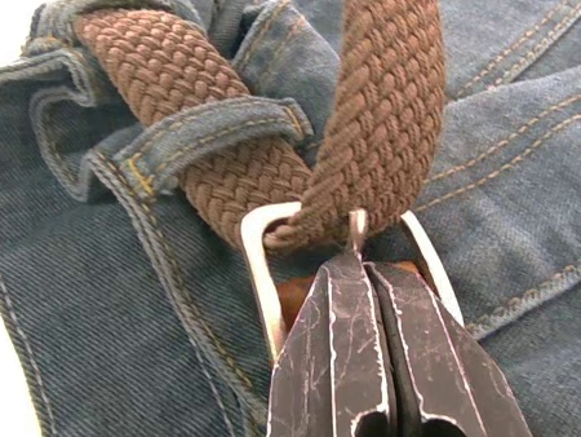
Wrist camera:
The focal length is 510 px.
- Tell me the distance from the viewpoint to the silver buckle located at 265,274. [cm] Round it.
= 10
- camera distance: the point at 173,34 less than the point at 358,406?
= Nope
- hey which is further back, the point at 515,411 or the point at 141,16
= point at 141,16
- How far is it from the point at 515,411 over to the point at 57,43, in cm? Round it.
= 13
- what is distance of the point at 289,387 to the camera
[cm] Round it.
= 6
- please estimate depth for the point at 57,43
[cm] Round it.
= 13
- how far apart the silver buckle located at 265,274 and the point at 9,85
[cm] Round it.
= 9
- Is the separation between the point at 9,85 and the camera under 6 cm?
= Nope
